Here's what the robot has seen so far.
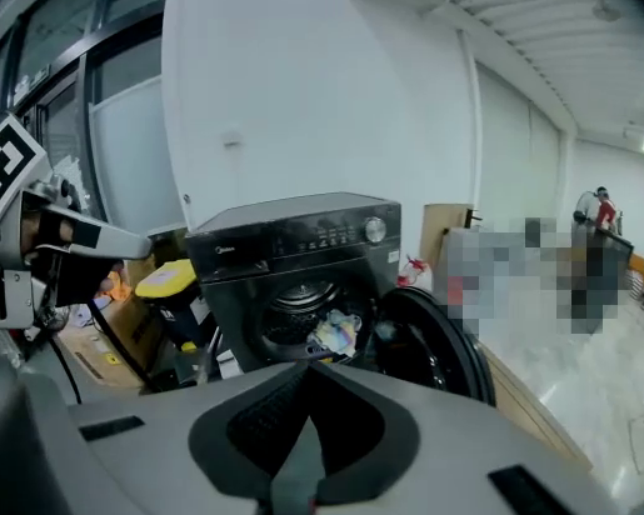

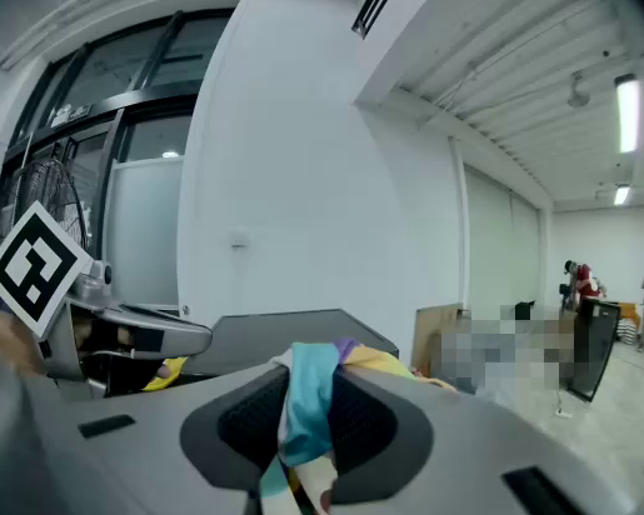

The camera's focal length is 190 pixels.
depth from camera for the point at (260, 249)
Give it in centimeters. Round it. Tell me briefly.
Roughly 111 centimeters from the viewpoint.
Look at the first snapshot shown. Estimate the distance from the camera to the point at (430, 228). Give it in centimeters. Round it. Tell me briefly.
About 150 centimeters.
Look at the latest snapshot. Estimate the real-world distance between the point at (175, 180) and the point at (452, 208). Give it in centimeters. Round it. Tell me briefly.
Around 245 centimeters, point to point.
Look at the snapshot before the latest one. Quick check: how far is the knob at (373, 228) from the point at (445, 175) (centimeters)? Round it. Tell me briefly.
Approximately 141 centimeters.
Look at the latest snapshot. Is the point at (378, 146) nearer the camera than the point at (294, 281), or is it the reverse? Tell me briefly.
The point at (294, 281) sits closer.
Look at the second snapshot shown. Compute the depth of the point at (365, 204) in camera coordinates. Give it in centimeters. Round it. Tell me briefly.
133 centimeters from the camera.
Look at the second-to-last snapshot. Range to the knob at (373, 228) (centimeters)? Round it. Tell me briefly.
About 49 centimeters.
